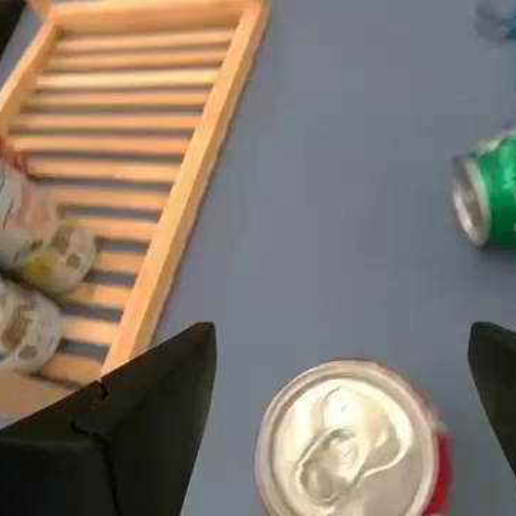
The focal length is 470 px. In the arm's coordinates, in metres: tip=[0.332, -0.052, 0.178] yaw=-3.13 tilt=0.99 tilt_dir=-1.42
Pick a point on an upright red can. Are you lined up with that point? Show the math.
Upright red can: pixel (356, 439)
Where the gripper would land if lowered straight down: (363, 408)
Gap right in the image ≈ -0.003 m
Gap up in the image ≈ -0.009 m
Image right, in the arm's axes = (cos(yaw), sin(yaw)) = (cos(-3.13), sin(-3.13)) = (-1.000, -0.012)
Image up, in the arm's axes = (-sin(yaw), cos(yaw)) = (0.012, -1.000)
Move = gap right * image right + gap up * image up = -0.003 * (-1.000, -0.012) + (-0.009) * (0.012, -1.000) = (0.003, 0.009) m
Goal = tip + move = (0.332, -0.052) + (0.003, 0.009) = (0.335, -0.043) m
Distance to move = sqrt(0.003^2 + 0.009^2) = 0.009 m
Lined up (within 0.02 m)? 0.009 < 0.02, so yes
